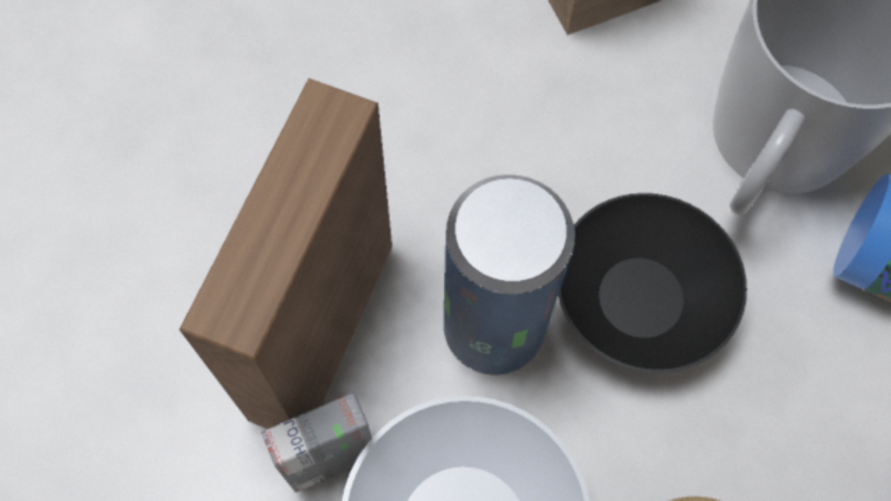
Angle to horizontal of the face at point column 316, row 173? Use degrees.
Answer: 0°.
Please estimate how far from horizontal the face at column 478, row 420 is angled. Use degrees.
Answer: 63°.
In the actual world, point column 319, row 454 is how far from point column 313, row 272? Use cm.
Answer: 9.4 centimeters.
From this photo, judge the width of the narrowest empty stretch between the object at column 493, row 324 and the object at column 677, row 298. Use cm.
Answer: 0.5 centimeters.
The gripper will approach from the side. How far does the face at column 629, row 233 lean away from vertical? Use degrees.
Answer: 46°.
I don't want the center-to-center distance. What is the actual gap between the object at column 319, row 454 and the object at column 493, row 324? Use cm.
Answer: 5.8 centimeters.
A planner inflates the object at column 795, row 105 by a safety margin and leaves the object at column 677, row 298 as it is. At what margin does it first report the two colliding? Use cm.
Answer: 0.9 centimeters.
